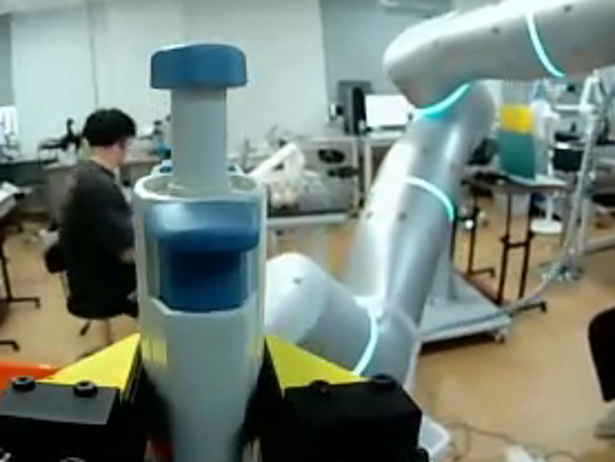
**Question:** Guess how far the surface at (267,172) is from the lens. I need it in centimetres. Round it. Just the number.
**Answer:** 234

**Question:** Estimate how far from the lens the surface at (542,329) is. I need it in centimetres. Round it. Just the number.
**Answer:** 225

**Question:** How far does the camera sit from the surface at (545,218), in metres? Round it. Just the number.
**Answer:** 4.05

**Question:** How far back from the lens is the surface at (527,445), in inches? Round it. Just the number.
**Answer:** 58

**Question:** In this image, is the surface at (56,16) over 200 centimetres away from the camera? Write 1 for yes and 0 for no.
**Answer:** 1

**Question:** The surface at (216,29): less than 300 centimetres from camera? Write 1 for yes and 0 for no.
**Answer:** 0

